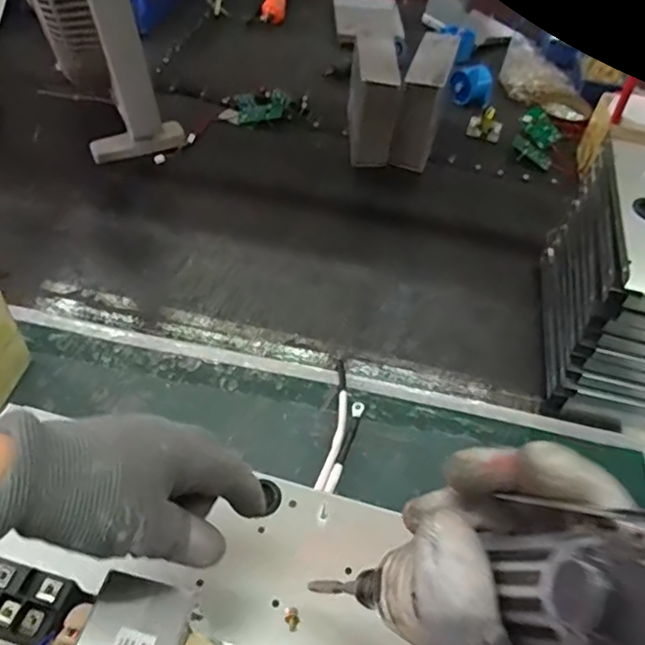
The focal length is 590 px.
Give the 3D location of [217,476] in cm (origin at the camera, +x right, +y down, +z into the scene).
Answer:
(-5.7, 8.4, 32.0)

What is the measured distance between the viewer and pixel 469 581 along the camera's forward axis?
17.7 cm

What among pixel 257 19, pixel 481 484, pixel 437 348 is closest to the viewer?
pixel 481 484

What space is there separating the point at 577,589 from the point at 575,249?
0.622 m

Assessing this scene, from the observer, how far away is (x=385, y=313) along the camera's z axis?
75.4 centimetres

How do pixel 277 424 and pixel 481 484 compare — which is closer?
pixel 481 484

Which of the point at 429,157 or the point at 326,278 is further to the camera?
the point at 429,157

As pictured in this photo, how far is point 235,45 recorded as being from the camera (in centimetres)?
125.0

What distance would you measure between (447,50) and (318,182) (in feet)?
0.981

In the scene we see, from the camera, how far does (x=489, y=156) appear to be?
1017mm

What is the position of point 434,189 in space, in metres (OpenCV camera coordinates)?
(0.184, -0.219, 0.965)

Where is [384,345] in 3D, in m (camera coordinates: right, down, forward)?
(0.075, 0.029, 0.720)

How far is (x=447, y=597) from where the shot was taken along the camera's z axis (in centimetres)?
17.6

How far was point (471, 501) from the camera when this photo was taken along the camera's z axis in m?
0.223

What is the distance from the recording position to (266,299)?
750 millimetres

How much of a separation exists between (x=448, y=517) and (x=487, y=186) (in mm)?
864

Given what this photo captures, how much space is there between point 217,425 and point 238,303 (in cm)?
17.7

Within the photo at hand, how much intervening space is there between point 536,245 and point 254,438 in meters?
0.535

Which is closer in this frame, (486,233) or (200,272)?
(200,272)

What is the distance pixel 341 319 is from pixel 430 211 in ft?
0.979

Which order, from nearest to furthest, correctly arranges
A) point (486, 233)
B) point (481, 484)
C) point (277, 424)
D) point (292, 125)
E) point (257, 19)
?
point (481, 484), point (277, 424), point (486, 233), point (292, 125), point (257, 19)

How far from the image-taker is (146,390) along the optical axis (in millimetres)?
645

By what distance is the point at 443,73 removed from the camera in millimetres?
883
